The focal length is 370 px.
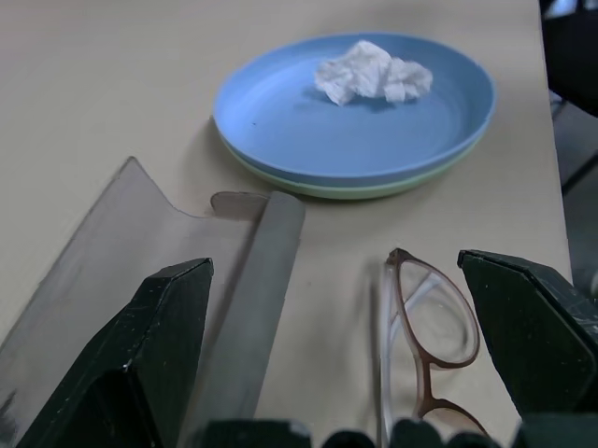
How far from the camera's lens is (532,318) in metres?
0.073

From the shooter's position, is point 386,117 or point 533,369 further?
point 386,117

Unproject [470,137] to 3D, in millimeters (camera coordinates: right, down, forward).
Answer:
(94, -50, 201)

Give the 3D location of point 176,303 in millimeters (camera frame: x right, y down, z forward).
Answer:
(-26, 16, 77)

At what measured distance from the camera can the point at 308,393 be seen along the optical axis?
0.165 m

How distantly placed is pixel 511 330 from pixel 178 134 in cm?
26.3

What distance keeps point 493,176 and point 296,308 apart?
0.150 meters

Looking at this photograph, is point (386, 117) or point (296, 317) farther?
point (386, 117)

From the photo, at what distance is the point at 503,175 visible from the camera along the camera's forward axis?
23.0cm

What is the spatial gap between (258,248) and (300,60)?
0.199 meters

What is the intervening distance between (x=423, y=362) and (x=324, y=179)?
0.333ft

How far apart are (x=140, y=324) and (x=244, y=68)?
10.22 inches

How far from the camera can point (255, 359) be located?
0.153 m

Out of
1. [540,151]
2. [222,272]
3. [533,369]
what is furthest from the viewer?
[540,151]

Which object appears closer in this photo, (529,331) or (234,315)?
(529,331)

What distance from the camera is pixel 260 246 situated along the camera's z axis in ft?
0.599

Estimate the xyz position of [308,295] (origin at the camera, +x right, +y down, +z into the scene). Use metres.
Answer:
(0.005, 0.035, 0.191)

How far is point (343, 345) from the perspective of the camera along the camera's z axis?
6.94 inches

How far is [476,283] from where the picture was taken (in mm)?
96

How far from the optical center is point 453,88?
0.267m

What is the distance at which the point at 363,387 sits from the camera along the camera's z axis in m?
0.165

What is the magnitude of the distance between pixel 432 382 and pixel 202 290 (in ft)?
0.397

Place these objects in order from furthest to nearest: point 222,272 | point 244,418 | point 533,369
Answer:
point 222,272 → point 244,418 → point 533,369
